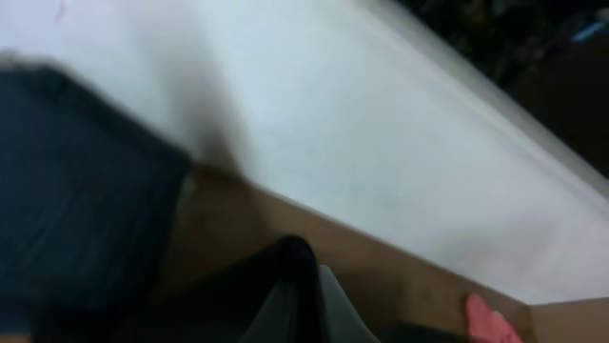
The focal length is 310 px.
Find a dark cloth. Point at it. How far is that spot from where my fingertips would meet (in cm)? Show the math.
Where the fingertips would meet: at (303, 280), depth: about 9.5 cm
Dark cloth: at (91, 176), depth: about 38.5 cm
Forward = object depth - fingertip depth = 38.5 - 9.5 = 29.0 cm
Right of the fingertips: about -26.9 cm
Down from the fingertips: about -2.7 cm
Straight-line distance = sqrt(forward^2 + right^2 + down^2) = sqrt(29.0^2 + (-26.9)^2 + (-2.7)^2) = 39.6 cm
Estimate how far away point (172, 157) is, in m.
0.444
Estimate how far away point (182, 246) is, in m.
0.479
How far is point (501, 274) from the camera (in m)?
0.780
